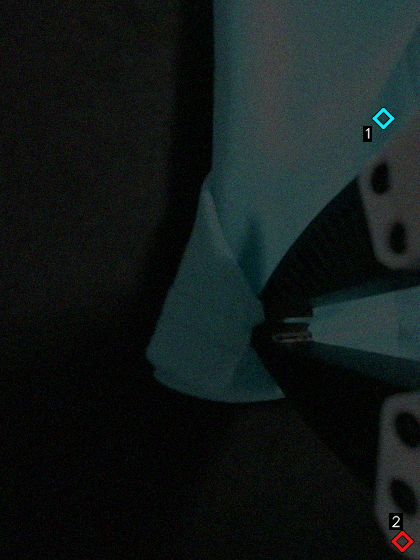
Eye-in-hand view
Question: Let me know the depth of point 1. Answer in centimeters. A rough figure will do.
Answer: Point 1 sits 15cm from the camera.

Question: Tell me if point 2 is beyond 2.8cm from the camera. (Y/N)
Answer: Y.

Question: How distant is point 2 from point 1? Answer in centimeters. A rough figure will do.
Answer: Point 1 and point 2 sit about 14cm from each other.

